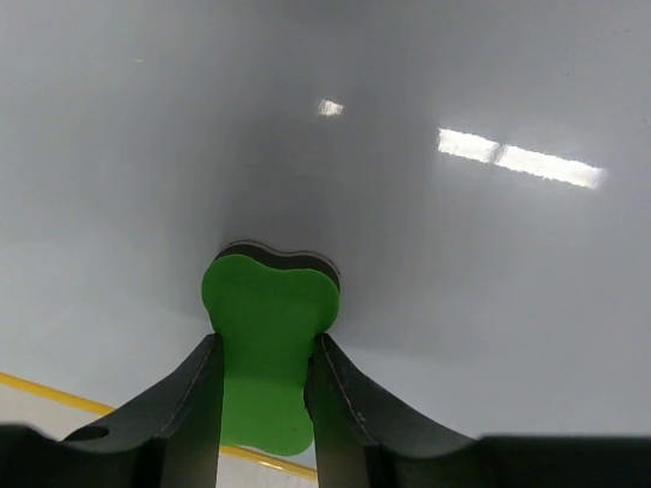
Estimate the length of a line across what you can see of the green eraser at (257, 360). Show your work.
Actual span ~ 6.6 cm
Opposite edges: (241, 444), (278, 253)
Apparent span = sqrt((278 - 241)**2 + (444 - 253)**2) = 195 px
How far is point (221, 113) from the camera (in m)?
0.134
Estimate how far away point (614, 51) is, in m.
0.110
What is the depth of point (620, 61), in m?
0.111
